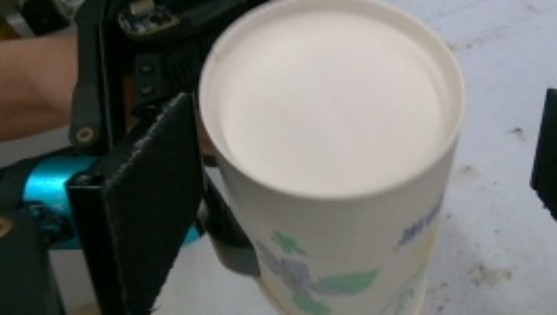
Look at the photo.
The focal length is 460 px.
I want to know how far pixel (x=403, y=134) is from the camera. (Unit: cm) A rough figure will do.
9 centimetres
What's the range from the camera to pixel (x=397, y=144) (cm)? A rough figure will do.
9 centimetres
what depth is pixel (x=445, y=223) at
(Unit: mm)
261 millimetres
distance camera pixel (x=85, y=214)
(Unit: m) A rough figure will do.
0.07 metres
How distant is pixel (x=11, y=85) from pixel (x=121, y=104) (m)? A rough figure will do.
0.17 metres
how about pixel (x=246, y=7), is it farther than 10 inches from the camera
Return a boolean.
false
